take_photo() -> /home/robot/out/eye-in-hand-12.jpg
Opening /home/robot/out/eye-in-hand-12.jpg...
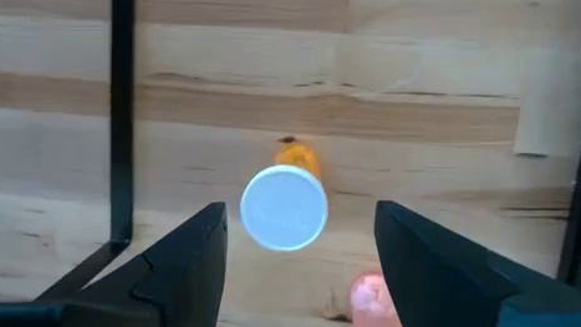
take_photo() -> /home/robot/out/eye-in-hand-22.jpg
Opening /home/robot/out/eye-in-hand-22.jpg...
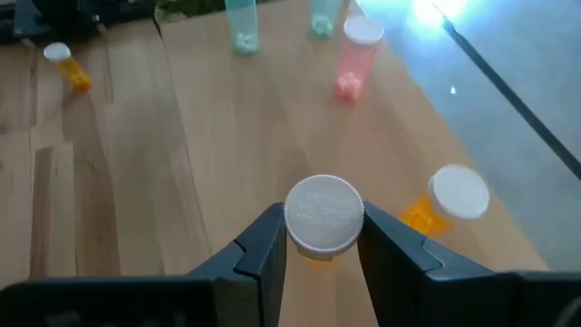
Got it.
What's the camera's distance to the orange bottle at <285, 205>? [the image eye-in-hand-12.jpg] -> 0.122 meters.
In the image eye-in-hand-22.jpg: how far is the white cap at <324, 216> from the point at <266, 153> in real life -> 0.127 meters.
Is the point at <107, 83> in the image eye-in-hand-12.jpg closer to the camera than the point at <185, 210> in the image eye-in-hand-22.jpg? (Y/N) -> Y.
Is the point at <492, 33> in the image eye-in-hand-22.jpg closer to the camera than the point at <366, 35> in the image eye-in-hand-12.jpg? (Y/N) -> N.
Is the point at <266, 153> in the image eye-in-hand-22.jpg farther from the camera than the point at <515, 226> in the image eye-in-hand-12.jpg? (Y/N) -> Y.
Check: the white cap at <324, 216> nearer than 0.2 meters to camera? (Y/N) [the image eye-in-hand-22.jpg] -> Y.
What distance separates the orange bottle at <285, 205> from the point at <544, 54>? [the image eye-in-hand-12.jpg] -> 0.127 meters.
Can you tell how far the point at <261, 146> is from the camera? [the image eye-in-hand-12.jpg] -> 0.183 meters.
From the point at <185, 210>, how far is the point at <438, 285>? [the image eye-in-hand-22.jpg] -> 0.331 meters.
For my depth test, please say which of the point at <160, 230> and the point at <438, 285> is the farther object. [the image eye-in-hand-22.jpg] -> The point at <160, 230>.
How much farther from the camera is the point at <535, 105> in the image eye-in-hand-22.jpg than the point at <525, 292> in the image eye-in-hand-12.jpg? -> 1.456 meters.
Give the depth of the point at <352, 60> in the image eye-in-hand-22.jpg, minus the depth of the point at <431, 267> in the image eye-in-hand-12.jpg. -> 0.126 meters.
